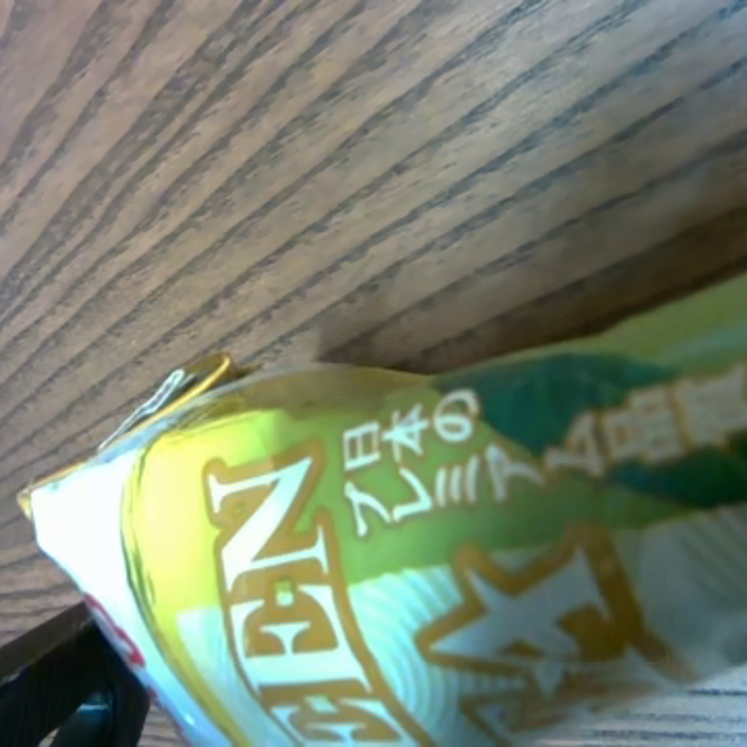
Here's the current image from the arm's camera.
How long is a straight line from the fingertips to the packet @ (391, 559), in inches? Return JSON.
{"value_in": 1.5}
